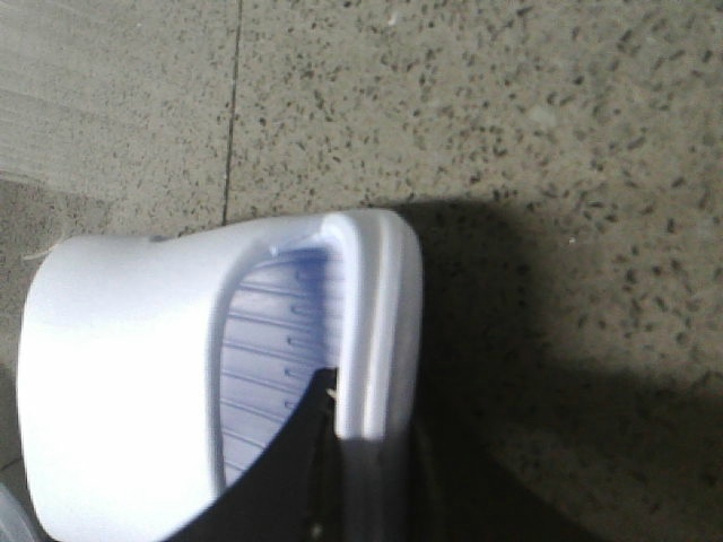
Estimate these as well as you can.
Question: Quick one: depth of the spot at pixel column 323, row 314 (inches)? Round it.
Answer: ~5 in

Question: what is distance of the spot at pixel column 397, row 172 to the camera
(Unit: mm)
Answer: ~150 mm

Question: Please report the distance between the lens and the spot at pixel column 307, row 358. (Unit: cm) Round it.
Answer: ~15 cm

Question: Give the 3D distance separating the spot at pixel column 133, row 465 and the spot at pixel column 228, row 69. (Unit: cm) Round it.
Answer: ~15 cm

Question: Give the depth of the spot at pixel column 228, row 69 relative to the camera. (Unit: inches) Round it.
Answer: ~8 in

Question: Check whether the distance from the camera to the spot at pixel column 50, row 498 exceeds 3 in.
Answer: yep

